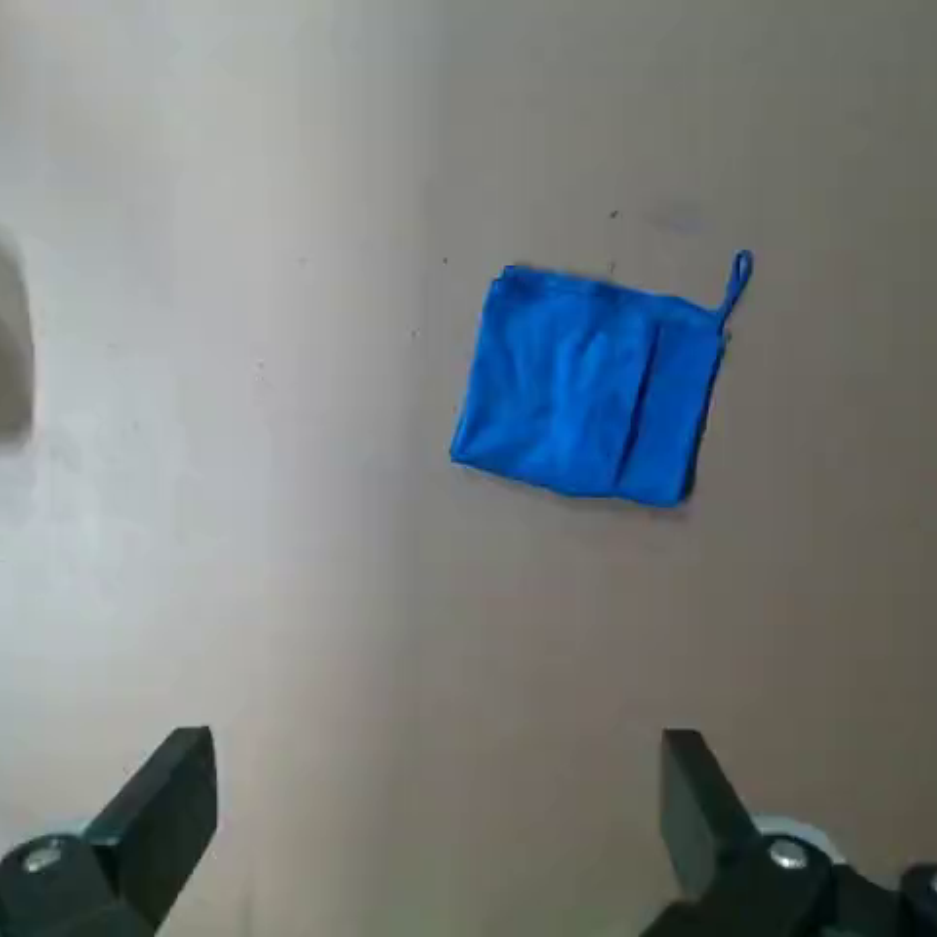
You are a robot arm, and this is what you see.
### What left-right shift would put the TCP in line with the folded blue dishcloth located at (x=594, y=383) in m? Answer in a sentence.
Measured left/right from the fingertips, the folded blue dishcloth located at (x=594, y=383) sits 0.085 m right.

### How far should I advance the hand so its fingertips are level with the folded blue dishcloth located at (x=594, y=383) in m? Answer in a sentence.
To be level with the folded blue dishcloth located at (x=594, y=383), the gripper must still advance 0.393 m.

